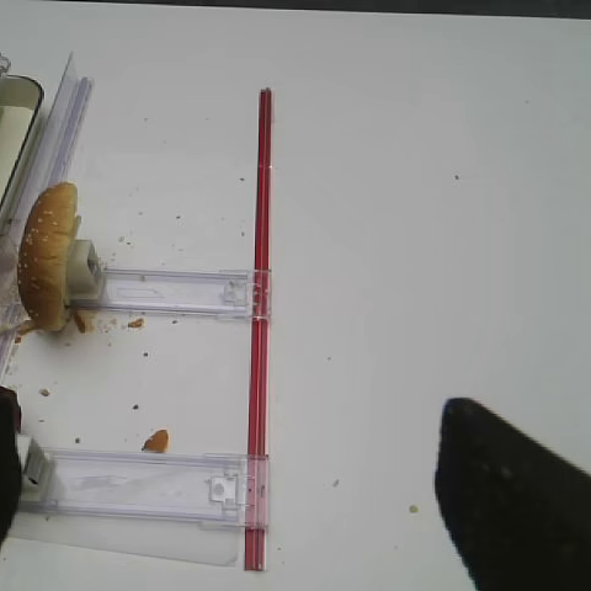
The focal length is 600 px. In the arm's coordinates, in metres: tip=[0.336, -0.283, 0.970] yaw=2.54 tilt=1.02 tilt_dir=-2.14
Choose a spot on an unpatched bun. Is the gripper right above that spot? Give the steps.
Unpatched bun: pixel (47, 257)
Going straight down, the gripper lands: below the picture
Offset right in the picture ~ -0.107 m
Offset up in the picture ~ 0.164 m
Picture right, in the arm's axes = (cos(yaw), sin(yaw)) = (cos(2.54), sin(2.54)) = (-0.824, 0.566)
Picture up, in the arm's axes = (-sin(yaw), cos(yaw)) = (-0.566, -0.824)
Move = offset right * picture right + offset up * picture up = -0.107 * (-0.824, 0.566) + 0.164 * (-0.566, -0.824) = (-0.005, -0.196) m
Target = tip + move = (0.336, -0.283) + (-0.005, -0.196) = (0.331, -0.479) m
Length of the move = sqrt((-0.005)**2 + (-0.196)**2) = 0.196 m
Lined up (within 0.02 m)? 0.196 >= 0.02, so no
